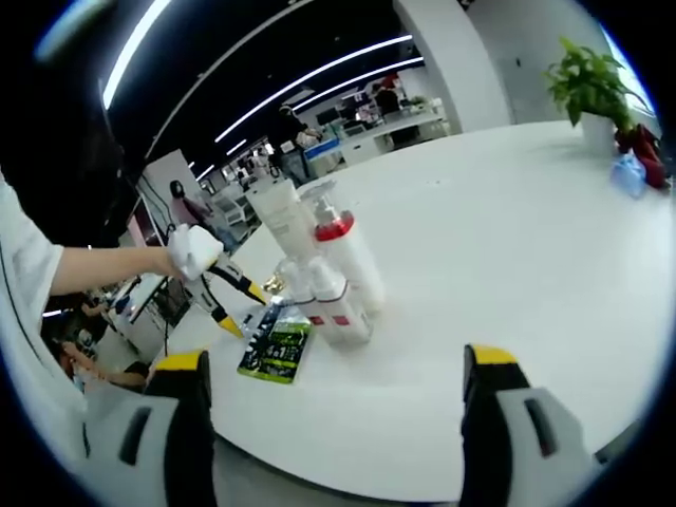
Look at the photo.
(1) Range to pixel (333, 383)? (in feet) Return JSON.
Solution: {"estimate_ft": 0.7}
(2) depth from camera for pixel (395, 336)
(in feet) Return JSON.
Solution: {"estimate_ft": 0.7}
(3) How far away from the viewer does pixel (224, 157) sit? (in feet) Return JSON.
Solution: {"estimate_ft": 14.6}
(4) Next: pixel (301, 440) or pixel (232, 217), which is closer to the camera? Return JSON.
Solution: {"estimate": "pixel (301, 440)"}
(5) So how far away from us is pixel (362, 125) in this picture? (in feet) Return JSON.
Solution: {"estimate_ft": 11.9}
